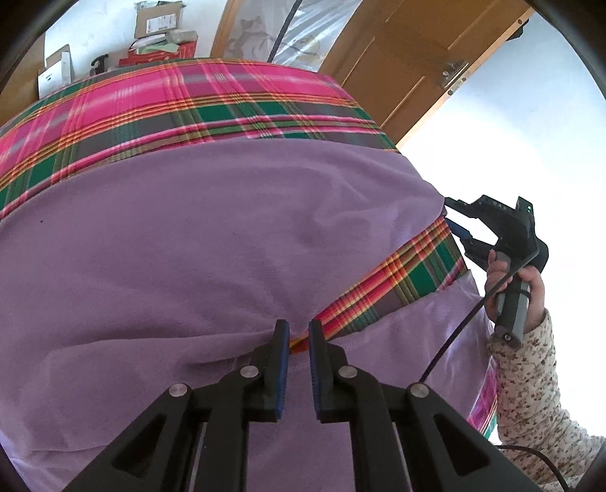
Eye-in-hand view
Of the point at (216, 96) and the point at (401, 176), which is a longer way from the camera? -> The point at (401, 176) sits farther back.
Depth estimate for the point at (332, 160), please. Report lengths in cm. -> It's 23.1 cm away.
In this photo, does the point at (423, 198) lie less than 10 cm from the point the shot was taken from? (yes/no) -> No.
